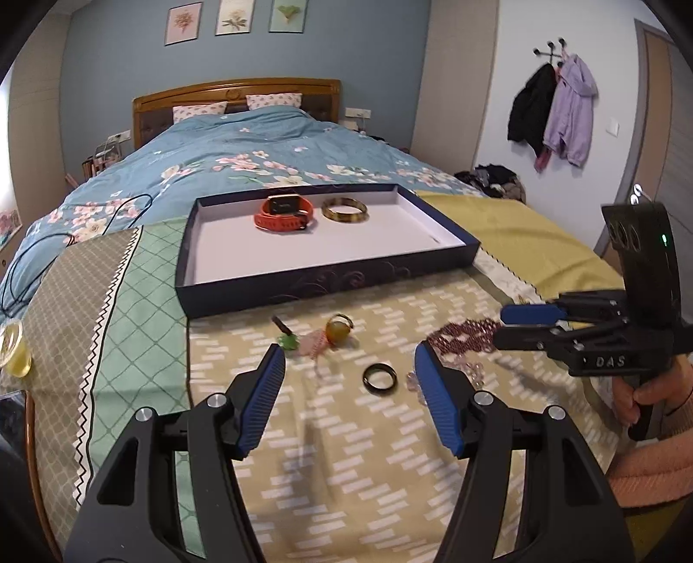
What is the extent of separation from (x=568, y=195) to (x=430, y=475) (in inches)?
70.85

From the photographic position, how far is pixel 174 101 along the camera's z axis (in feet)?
4.670

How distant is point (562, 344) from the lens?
0.416ft

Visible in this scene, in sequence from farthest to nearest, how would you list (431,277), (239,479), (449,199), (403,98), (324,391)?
(403,98), (449,199), (431,277), (324,391), (239,479)

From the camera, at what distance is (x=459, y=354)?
186 millimetres

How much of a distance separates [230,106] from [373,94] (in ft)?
4.335

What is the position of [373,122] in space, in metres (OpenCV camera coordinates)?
(0.233, -1.539, 2.293)

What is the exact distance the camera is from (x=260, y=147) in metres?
0.945

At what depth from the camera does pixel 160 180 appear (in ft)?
2.181

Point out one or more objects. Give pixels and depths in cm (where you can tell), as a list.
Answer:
- navy tray (328, 285): 21.8 cm
- pink knitted sleeve (650, 472)

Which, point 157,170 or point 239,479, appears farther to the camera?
point 157,170

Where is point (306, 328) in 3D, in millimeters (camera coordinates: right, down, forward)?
(-31, 36, 194)

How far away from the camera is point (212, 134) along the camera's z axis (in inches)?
48.94

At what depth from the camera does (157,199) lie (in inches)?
19.83

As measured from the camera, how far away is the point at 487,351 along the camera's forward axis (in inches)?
7.48

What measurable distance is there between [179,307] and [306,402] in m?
0.132

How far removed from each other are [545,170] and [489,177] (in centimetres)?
41.5

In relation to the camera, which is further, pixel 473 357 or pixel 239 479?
pixel 473 357
